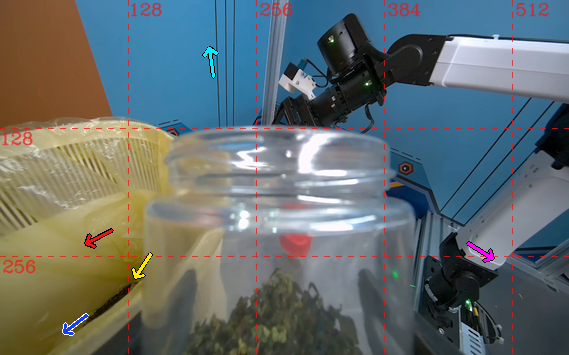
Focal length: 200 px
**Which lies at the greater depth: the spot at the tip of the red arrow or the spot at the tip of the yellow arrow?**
spot at the tip of the yellow arrow

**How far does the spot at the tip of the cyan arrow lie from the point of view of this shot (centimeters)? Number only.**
59.3

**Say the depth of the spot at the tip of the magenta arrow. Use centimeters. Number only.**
36.6

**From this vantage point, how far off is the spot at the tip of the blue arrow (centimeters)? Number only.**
27.2

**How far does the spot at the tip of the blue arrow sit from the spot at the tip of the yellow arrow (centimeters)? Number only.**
9.5

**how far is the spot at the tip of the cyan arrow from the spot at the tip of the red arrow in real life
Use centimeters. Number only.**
56.0

